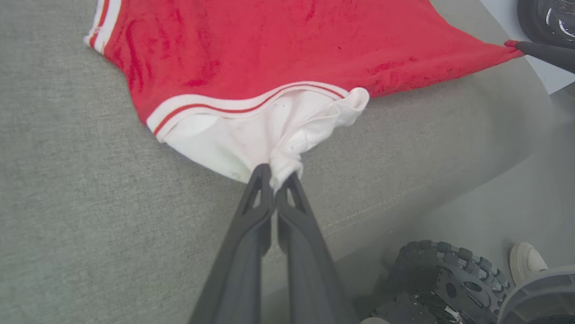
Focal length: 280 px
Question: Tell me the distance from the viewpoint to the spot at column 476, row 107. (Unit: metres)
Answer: Roughly 0.36 m.

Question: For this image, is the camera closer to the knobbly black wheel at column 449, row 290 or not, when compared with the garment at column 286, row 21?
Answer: no

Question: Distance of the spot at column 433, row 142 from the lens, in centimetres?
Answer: I'd say 31 cm.

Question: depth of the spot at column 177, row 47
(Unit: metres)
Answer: The camera is 0.21 m from the spot at column 177, row 47.

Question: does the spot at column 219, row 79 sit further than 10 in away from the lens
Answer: no

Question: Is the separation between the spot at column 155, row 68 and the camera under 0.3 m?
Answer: yes

